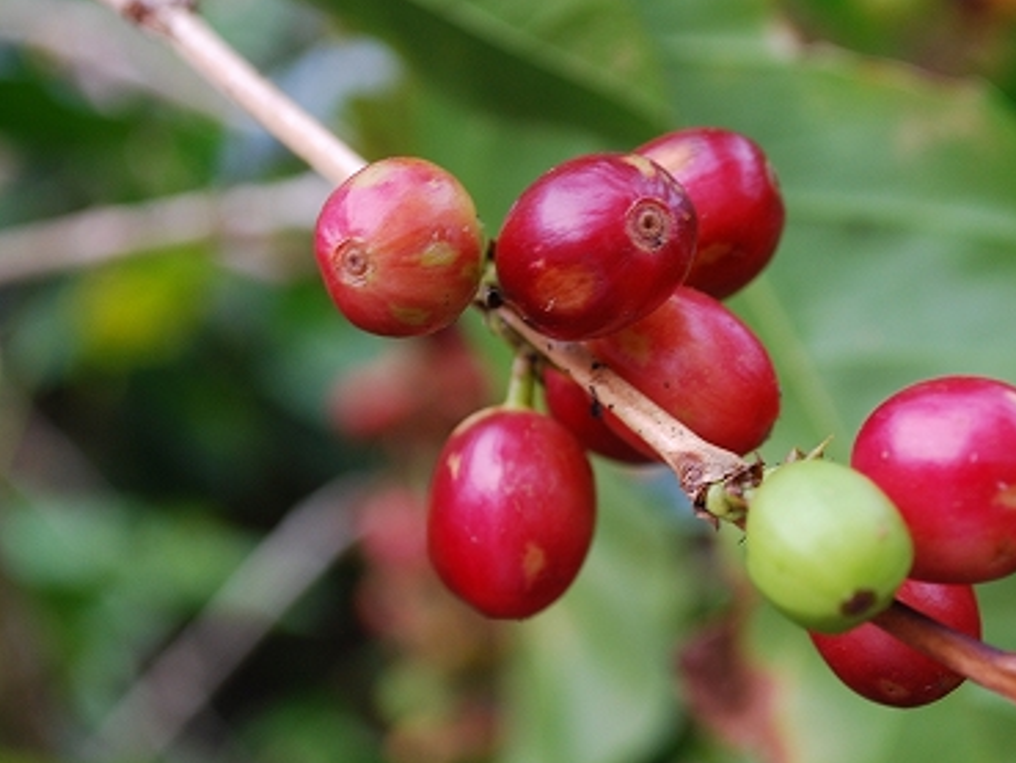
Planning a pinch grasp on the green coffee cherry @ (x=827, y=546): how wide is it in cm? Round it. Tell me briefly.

Around 1 centimetre across.

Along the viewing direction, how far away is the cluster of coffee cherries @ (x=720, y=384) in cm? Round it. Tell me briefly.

Roughly 15 centimetres.

